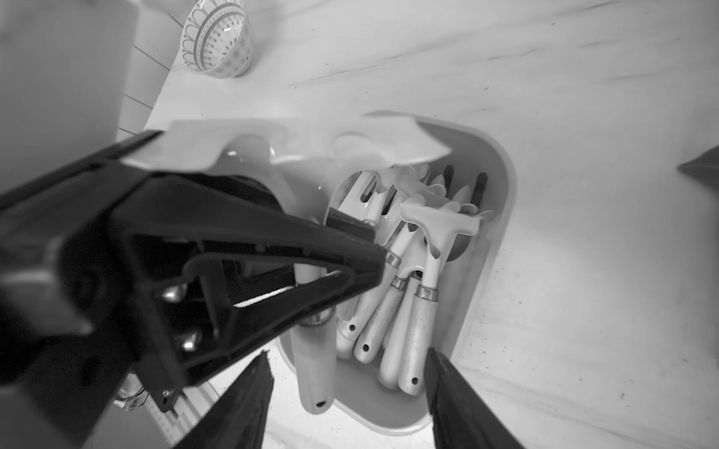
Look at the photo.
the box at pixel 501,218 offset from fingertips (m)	0.114 right, 0.006 up, 0.113 forward
